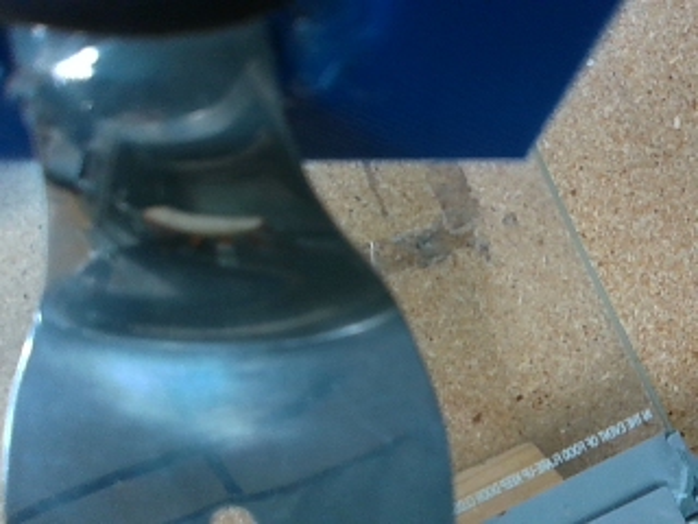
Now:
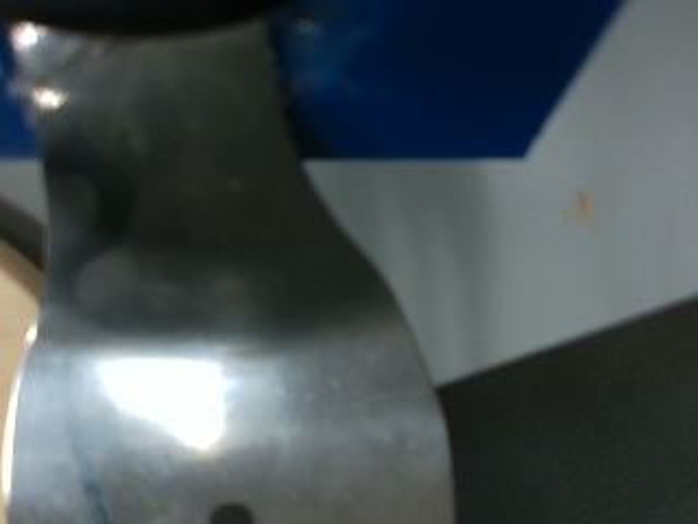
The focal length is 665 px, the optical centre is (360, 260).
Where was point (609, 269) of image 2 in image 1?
out of view
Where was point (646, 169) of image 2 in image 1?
out of view
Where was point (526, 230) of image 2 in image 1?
out of view
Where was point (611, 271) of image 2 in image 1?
out of view
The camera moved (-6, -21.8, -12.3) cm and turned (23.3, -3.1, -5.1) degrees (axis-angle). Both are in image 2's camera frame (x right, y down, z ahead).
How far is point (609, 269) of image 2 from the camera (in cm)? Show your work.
Match in image 1: out of view, so can't triangulate
Depth ≈ 39.3 cm
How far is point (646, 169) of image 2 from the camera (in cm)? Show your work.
Match in image 1: out of view, so can't triangulate
Depth ≈ 40.2 cm
